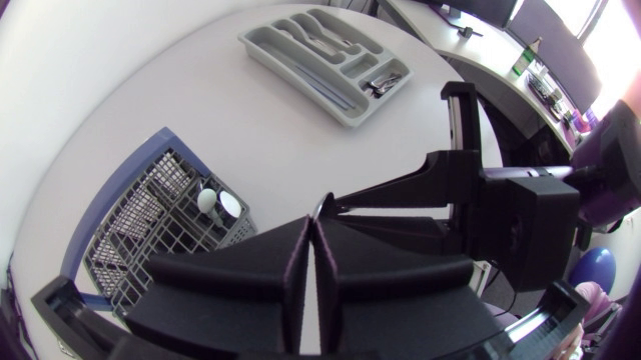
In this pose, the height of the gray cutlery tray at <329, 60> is 2.2 inches.
